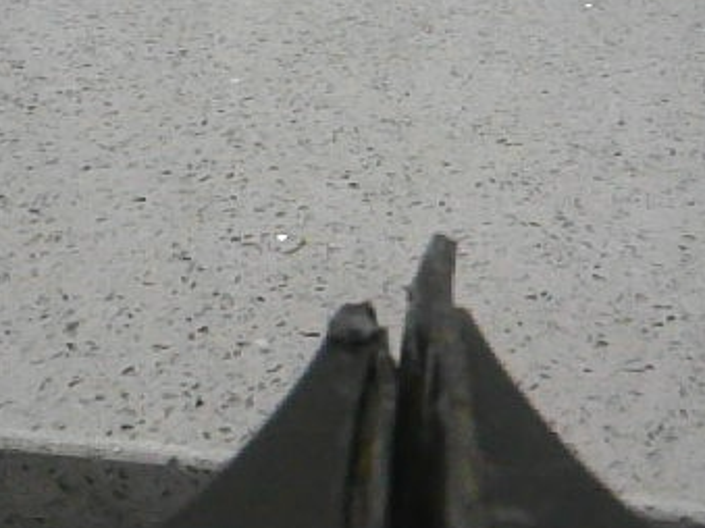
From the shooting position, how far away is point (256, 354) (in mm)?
216

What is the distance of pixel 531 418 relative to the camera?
0.09 meters

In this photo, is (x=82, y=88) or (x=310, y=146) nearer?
(x=310, y=146)

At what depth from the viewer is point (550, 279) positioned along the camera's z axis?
0.24 meters

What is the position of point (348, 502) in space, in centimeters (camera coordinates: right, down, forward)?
(0.0, 1.8, 7.9)

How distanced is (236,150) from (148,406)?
0.322 feet

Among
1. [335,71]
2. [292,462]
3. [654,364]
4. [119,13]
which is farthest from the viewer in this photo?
[119,13]

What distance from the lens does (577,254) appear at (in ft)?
0.82

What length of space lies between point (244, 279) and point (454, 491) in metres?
0.16

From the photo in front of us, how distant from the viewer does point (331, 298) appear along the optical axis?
0.23m

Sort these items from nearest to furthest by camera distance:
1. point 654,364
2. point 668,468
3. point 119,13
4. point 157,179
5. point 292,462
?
point 292,462 → point 668,468 → point 654,364 → point 157,179 → point 119,13

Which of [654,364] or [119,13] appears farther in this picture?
[119,13]

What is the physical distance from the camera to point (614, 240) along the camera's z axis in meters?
0.25

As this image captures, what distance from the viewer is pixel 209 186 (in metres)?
0.27

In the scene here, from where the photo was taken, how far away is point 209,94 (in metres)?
0.31

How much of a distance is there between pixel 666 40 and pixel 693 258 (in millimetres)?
140

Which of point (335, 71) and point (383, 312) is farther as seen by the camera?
point (335, 71)

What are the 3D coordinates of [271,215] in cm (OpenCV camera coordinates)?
(-2.0, -1.2, 25.8)

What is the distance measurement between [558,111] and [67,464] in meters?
0.18

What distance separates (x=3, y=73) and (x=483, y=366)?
25.2 centimetres

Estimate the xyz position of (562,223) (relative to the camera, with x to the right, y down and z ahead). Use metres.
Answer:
(0.054, -0.010, 0.259)

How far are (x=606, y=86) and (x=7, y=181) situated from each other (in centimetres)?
18.4

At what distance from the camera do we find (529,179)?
27.7cm
